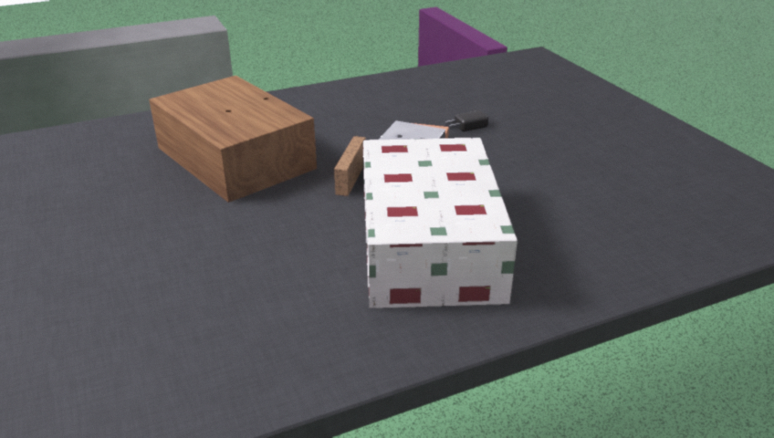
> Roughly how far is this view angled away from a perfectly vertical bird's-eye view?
57 degrees.
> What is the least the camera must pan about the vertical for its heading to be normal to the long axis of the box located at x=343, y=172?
77 degrees.
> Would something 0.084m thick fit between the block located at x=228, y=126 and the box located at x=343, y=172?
No.
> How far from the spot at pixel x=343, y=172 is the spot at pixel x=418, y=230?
0.206m.
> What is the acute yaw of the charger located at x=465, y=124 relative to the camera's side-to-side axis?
24 degrees.
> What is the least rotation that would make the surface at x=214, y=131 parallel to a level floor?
0 degrees.
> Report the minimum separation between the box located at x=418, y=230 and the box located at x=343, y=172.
0.019m.
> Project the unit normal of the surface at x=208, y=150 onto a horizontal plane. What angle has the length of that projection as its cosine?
0 degrees.
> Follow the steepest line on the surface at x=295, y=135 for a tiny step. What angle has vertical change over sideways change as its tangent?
90 degrees.
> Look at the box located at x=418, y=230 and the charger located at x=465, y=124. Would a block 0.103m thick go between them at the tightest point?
Yes.
